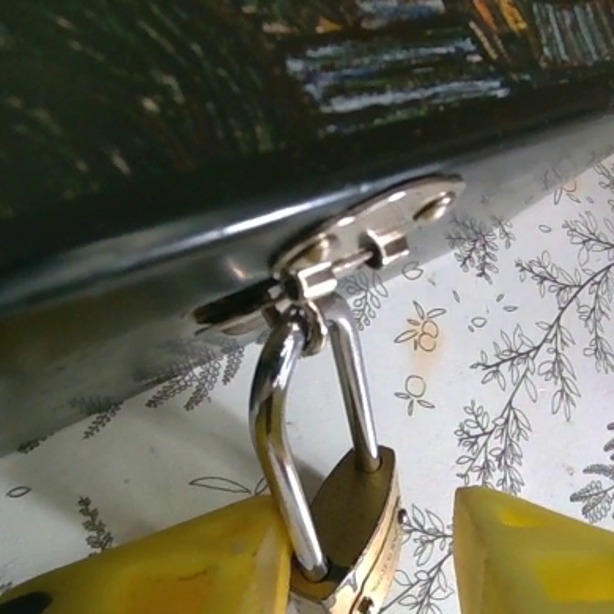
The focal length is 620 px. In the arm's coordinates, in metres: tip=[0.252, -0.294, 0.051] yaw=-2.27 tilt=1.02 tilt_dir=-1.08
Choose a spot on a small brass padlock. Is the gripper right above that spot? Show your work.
Small brass padlock: pixel (343, 536)
Going straight down, the gripper lands at: (348, 526)
Gap right in the picture ≈ 0.000 m
Gap up in the picture ≈ -0.001 m
Picture right, in the arm's axes = (cos(yaw), sin(yaw)) = (cos(-2.27), sin(-2.27)) = (-0.644, -0.765)
Picture up, in the arm's axes = (-sin(yaw), cos(yaw)) = (0.765, -0.644)
Move = gap right × picture right + gap up × picture up = 0.000 × (-0.644, -0.765) + (-0.001) × (0.765, -0.644) = (-0.001, 0.001) m
Goal = tip + move = (0.252, -0.294) + (-0.001, 0.001) = (0.251, -0.293) m
Distance to move = √((-0.001)² + 0.001²) = 0.001 m
Lined up (within 0.02 m)? 0.001 < 0.02, so yes
